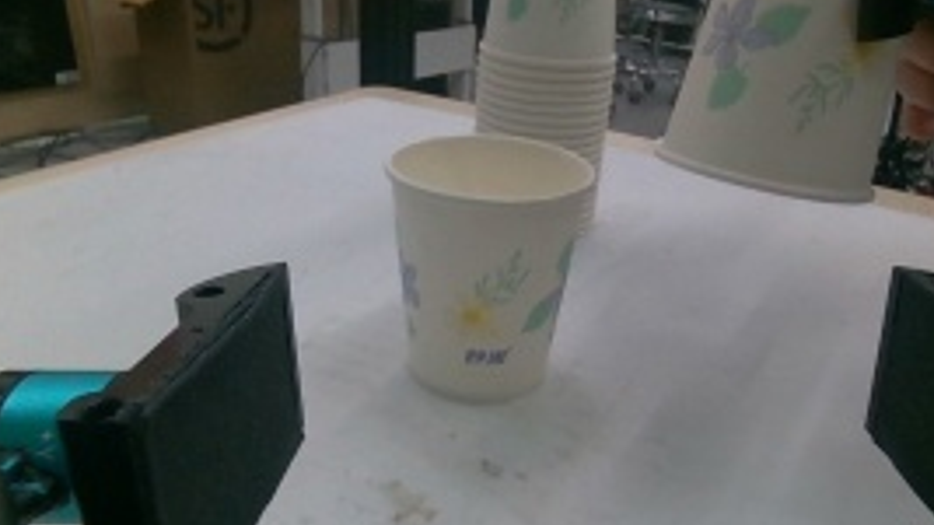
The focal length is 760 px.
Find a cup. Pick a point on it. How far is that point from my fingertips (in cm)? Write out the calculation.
Where the fingertips would meet: at (582, 350), depth ≈ 11.4 cm
Cup: at (477, 327), depth ≈ 25.6 cm
Forward = object depth - fingertip depth = 25.6 - 11.4 = 14.2 cm
Right of the fingertips ≈ -2.3 cm
Down from the fingertips ≈ 0.1 cm
Distance = √(forward² + right² + down²) = √(14.2² + (-2.3)² + 0.1²) = 14.4 cm
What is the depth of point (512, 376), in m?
0.272
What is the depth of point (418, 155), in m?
0.276
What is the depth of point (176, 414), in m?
0.072
